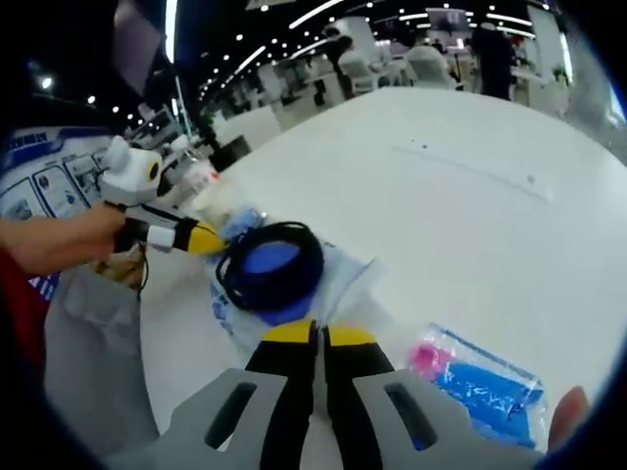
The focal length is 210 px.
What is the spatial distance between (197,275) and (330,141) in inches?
15.69

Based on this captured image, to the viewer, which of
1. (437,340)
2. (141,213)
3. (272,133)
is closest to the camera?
(437,340)

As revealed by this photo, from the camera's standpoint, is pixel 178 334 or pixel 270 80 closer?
pixel 178 334

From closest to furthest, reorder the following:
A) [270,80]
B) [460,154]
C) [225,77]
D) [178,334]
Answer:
[178,334] < [460,154] < [225,77] < [270,80]

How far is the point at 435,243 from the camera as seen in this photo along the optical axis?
0.610ft

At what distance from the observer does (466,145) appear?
282 mm

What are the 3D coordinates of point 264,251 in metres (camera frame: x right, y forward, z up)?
(-0.055, 0.209, -0.021)

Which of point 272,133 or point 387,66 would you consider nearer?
point 272,133

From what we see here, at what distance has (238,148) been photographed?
5.950 ft

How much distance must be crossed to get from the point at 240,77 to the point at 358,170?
16.466ft

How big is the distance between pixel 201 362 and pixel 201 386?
2.9 centimetres

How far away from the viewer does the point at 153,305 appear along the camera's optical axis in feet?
0.877

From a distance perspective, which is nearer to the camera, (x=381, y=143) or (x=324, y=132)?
(x=381, y=143)

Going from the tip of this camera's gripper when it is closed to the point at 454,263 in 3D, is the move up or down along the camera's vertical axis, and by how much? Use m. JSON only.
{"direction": "up", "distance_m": 0.025}

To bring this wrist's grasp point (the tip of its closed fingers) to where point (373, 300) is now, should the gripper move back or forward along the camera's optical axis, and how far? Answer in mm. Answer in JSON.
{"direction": "forward", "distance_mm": 43}

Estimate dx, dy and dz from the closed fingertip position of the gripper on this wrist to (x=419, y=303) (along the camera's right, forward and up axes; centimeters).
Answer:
(7.5, 2.6, -0.5)

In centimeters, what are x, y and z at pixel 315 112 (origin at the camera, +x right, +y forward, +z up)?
(-4.0, 397.0, 257.0)

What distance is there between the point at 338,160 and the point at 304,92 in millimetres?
4816

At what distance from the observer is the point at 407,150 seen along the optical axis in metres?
0.325

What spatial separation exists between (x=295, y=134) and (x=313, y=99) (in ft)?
14.454

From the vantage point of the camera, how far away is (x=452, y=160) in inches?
10.50

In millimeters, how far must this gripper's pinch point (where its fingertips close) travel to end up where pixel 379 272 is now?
79

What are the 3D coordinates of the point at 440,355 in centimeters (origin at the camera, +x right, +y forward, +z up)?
(9.1, 11.5, -9.3)

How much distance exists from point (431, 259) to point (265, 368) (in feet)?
0.565

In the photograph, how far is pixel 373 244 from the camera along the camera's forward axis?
214 millimetres

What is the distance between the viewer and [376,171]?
1.003 feet

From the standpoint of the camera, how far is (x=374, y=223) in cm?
23.4
